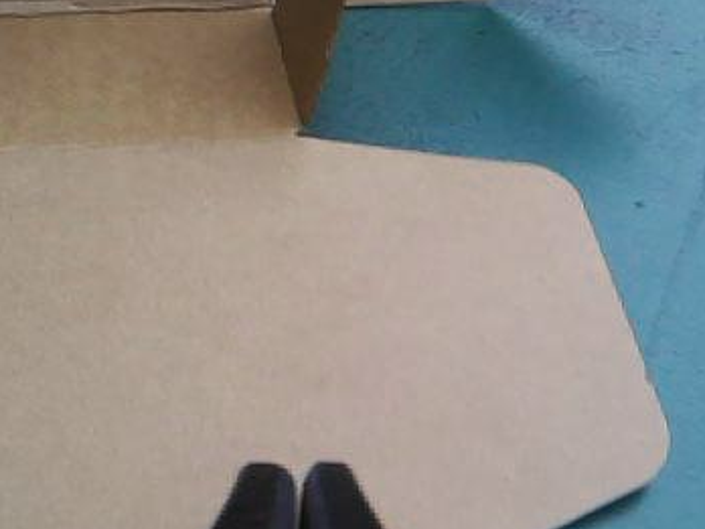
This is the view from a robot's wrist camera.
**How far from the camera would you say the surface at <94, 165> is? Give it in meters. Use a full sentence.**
In camera coordinates, the surface at <94, 165> has a depth of 0.373m.

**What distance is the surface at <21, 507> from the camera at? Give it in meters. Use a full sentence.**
From the viewpoint of this photo, the surface at <21, 507> is 0.282m away.

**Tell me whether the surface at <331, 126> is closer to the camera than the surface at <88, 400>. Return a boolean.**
false

